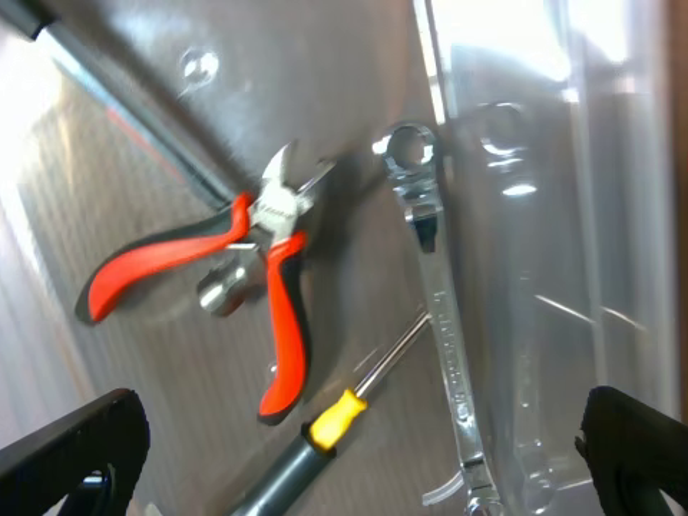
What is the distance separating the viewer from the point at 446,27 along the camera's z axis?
0.161 m

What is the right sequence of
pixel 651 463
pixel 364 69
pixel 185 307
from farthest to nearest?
pixel 185 307, pixel 364 69, pixel 651 463

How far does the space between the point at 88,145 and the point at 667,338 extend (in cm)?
24.1

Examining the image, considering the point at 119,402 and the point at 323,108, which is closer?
the point at 119,402

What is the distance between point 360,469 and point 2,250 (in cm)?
16.9

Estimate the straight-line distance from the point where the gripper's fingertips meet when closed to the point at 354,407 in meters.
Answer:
0.097

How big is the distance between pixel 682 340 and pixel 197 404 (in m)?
0.206

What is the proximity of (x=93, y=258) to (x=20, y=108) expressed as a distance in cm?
5.8

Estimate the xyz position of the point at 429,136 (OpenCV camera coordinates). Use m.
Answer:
(0.031, -0.044, 0.167)

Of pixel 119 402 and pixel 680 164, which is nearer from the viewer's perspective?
pixel 119 402

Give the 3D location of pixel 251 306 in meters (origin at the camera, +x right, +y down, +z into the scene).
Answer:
(-0.036, 0.019, 0.185)

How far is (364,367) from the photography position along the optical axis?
0.630 ft

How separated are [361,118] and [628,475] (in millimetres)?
132

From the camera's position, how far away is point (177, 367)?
19.1 centimetres

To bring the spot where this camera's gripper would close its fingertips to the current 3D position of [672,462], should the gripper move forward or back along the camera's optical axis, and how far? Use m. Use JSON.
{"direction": "back", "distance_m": 0.027}

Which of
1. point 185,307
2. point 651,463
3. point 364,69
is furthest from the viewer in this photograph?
point 185,307

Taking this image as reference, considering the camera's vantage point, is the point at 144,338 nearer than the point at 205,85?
No

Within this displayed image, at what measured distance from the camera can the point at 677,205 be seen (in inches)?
6.98

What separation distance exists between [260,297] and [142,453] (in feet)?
0.300

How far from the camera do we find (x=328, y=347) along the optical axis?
190 millimetres

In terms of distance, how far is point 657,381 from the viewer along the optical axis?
196 mm

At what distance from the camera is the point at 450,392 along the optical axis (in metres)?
0.196

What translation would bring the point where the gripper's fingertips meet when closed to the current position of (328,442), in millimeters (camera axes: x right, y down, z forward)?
(-8, 41, 96)

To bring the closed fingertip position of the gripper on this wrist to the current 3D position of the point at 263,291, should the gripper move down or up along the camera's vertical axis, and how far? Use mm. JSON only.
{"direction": "up", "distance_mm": 21}

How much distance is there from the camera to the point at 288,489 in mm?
197

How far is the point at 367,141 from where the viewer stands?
17.0cm

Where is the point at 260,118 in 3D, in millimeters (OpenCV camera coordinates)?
(-30, -50, 168)
